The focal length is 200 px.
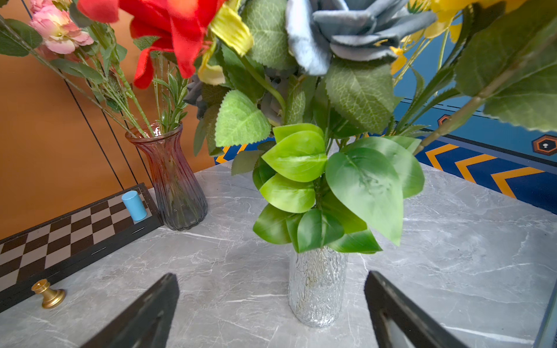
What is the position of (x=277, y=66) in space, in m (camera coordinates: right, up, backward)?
(-0.001, 0.059, -0.114)

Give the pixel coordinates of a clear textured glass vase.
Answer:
(316, 287)

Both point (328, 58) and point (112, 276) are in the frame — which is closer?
point (328, 58)

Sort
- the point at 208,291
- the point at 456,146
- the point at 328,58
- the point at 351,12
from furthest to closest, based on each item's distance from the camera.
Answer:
the point at 456,146 > the point at 208,291 > the point at 328,58 > the point at 351,12

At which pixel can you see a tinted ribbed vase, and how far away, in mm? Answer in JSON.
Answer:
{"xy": [172, 181], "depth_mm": 397}

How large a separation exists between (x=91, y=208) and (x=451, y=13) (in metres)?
0.670

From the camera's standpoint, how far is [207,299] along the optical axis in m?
0.326

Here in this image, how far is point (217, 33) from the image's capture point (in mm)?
103

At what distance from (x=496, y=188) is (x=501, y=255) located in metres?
0.301

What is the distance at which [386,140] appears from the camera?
0.145m

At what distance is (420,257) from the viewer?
372 mm

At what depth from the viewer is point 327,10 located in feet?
0.345

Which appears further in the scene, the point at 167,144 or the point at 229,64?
the point at 167,144

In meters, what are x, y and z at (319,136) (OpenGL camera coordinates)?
(0.028, 0.024, -0.134)

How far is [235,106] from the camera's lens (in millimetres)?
118

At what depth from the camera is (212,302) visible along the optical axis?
0.322 m

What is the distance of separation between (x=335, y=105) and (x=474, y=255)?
45.0 cm

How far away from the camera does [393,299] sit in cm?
8.1

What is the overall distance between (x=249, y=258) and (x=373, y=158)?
318 millimetres
